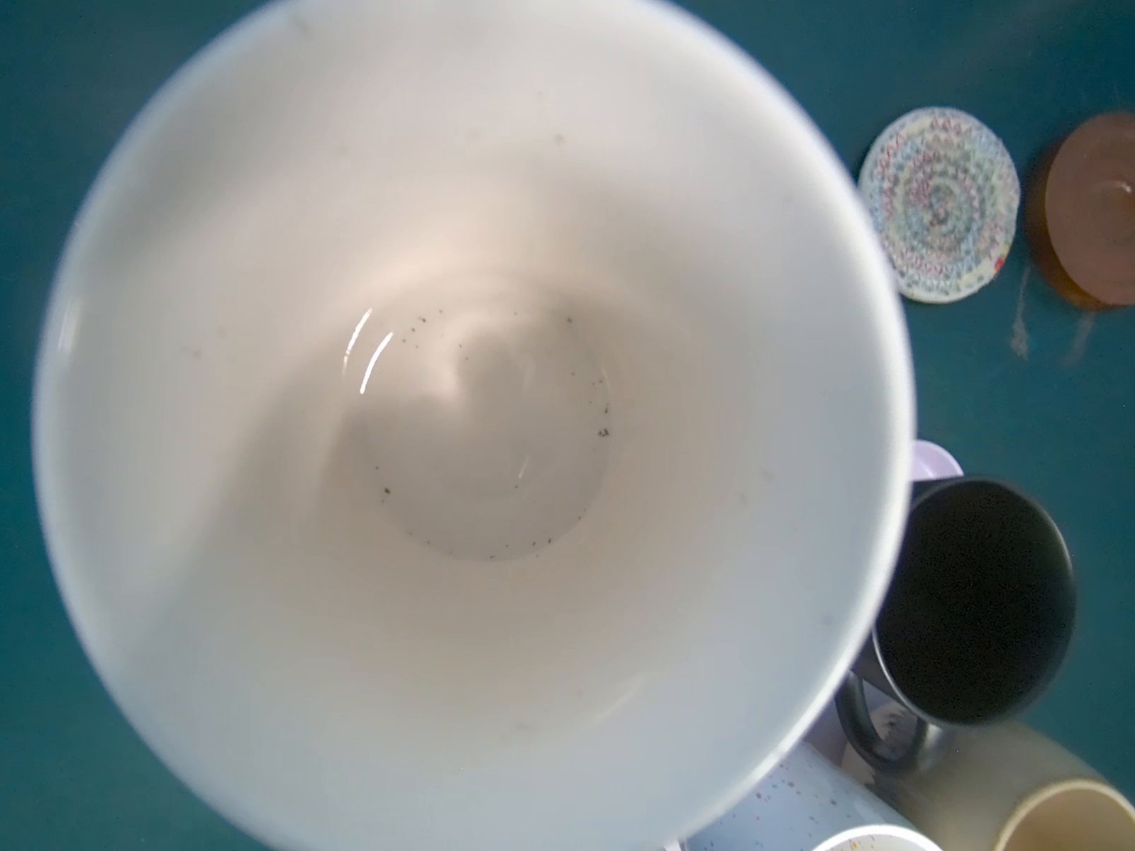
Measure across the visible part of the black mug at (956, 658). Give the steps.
True size ~ 12.6 cm
Endpoints: (915, 770), (1018, 491)
Size in the image = sqrt((1018 - 915)**2 + (770 - 491)**2) = 297 px
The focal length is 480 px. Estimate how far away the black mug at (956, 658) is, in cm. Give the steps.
Distance from the camera = focal length * true size / size in the image = 480 * 12.6 / 297 = 20.4 cm
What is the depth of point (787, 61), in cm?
27.4
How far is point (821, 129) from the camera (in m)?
0.277
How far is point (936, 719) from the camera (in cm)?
18.0
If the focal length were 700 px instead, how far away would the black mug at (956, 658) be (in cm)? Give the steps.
Distance from the camera = focal length * true size / size in the image = 700 * 12.6 / 297 = 29.7 cm
